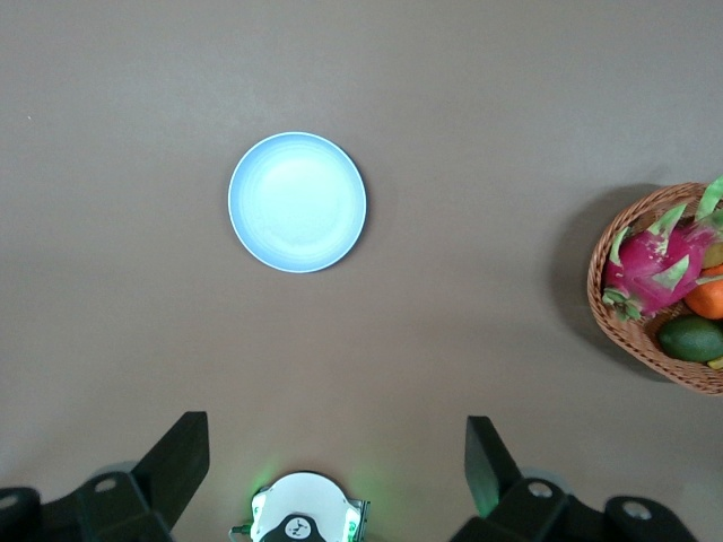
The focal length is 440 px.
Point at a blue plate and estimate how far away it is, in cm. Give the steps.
Location: (297, 197)
Edge pixels: (297, 132), (297, 272)
Size in pixels = 272 - 132 = 140 px
True size ≈ 19.9 cm
Distance from the camera = focal length * true size / size in pixels = 440 * 19.9 / 140 = 62.5 cm
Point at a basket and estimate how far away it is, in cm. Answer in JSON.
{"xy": [634, 335], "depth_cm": 62.6}
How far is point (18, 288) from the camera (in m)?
0.700
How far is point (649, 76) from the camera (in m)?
0.586
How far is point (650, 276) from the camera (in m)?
0.525
